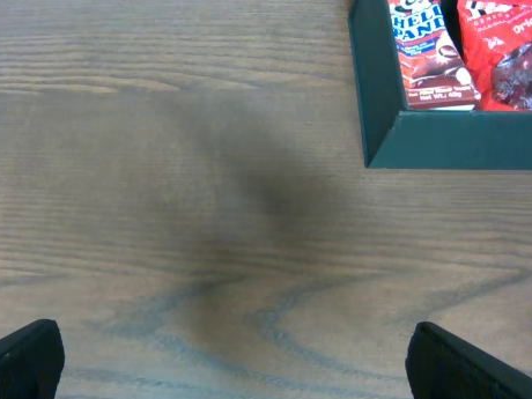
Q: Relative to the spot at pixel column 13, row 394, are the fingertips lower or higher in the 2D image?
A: In the 2D image, the fingertips appear higher than the spot at pixel column 13, row 394.
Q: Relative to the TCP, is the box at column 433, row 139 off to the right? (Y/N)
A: Y
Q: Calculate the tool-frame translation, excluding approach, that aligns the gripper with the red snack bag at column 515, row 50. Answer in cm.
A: Go 23.8 centimetres right and 5.5 centimetres up.
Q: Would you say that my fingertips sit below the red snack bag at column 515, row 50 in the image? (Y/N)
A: Y.
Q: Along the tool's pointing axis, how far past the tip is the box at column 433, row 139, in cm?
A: About 19.8 centimetres along the axis.
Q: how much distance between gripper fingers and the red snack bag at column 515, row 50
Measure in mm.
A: The gap is 364 millimetres.
